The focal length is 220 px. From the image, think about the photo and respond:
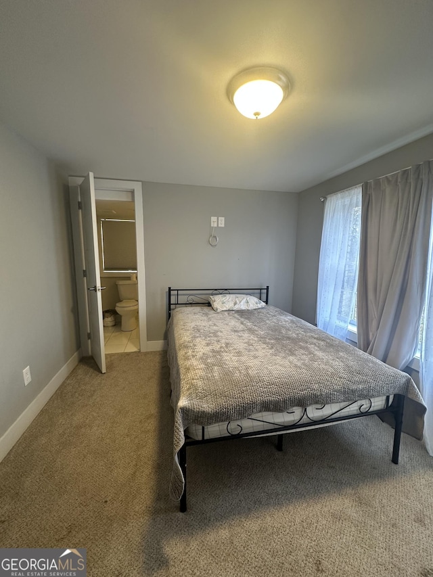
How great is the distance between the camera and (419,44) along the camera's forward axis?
1.06m

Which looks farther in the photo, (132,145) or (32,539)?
(132,145)

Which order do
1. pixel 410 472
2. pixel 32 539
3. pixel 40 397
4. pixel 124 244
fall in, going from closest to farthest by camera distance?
pixel 32 539
pixel 410 472
pixel 40 397
pixel 124 244

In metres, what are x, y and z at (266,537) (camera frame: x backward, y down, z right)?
(-1.12, 1.24, 0.25)

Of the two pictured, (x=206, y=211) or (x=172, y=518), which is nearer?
(x=172, y=518)

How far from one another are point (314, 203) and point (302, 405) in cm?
276

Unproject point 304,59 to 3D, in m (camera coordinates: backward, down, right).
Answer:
(-1.14, -1.17, 0.45)

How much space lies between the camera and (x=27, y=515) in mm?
1179

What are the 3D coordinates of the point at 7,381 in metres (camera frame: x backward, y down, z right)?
(-1.62, 0.68, -1.52)

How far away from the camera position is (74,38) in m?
1.04

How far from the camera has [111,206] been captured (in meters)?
3.95

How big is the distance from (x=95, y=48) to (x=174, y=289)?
8.05 feet

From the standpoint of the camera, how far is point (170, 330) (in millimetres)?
2562

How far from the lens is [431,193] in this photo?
1719 mm

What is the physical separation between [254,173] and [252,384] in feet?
7.97

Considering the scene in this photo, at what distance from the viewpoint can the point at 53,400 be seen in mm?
2137

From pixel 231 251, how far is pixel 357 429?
2.48 meters

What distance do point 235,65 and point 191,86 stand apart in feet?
0.96

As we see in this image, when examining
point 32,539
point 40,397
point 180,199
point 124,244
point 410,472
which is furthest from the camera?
point 124,244

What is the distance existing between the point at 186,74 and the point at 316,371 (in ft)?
6.15

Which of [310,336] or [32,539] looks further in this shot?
[310,336]

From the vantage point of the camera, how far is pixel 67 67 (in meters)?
1.20

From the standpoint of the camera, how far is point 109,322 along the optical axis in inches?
172
